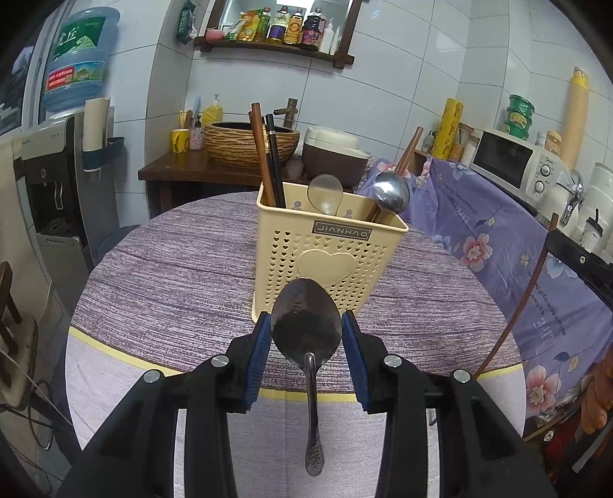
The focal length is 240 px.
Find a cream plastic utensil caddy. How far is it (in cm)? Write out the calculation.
Location: (345, 253)
Edges: (256, 251), (390, 257)
Apparent size = √((390 − 256)² + (257 − 251)²) = 134 px
Actual size ≈ 13.0 cm
Depth = focal length × actual size ÷ apparent size = 240 × 13.0 ÷ 134 = 23.3 cm
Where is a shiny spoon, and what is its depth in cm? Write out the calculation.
Location: (324, 192)
Edges: (308, 187), (341, 199)
Apparent size = √((341 − 308)² + (199 − 187)²) = 35 px
Actual size ≈ 3.5 cm
Depth = focal length × actual size ÷ apparent size = 240 × 3.5 ÷ 35 = 24.0 cm
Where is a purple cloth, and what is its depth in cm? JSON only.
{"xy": [503, 251], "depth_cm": 59.4}
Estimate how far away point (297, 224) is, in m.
0.193
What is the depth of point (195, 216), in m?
0.439
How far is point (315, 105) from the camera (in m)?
0.998
